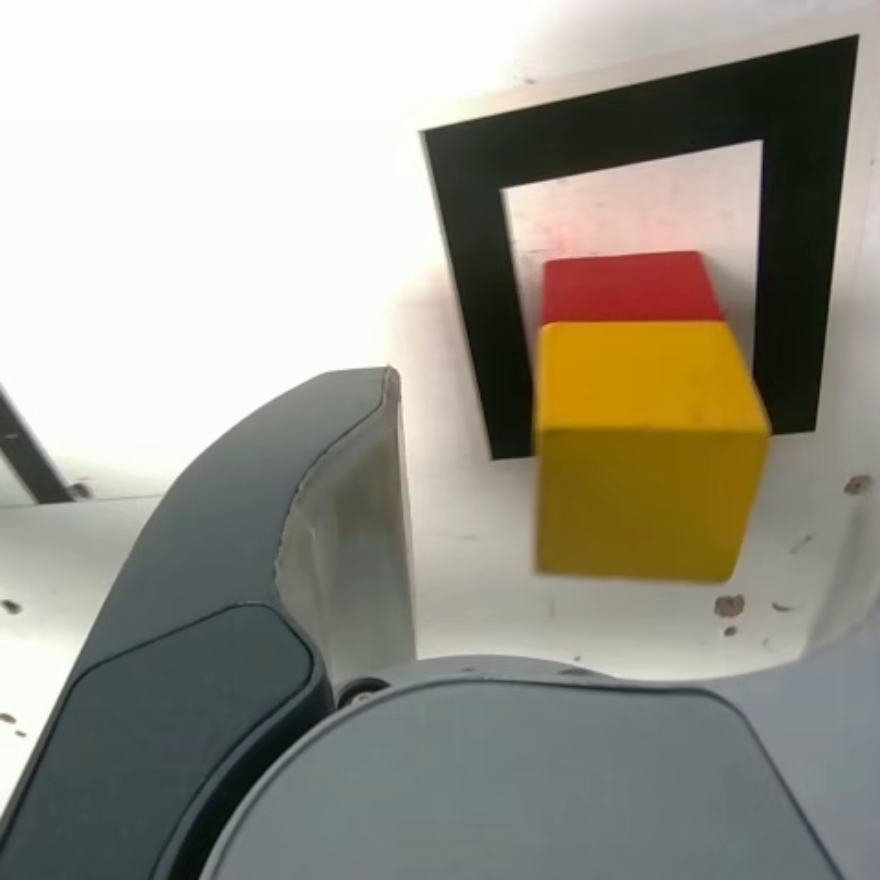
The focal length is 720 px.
Prompt: the depth at the yellow cube?
Response: ~12.8 cm

Prompt: Would a ruler show the yellow cube as wider than 5 cm? Write 1 for yes and 0 for no.
Response: 0

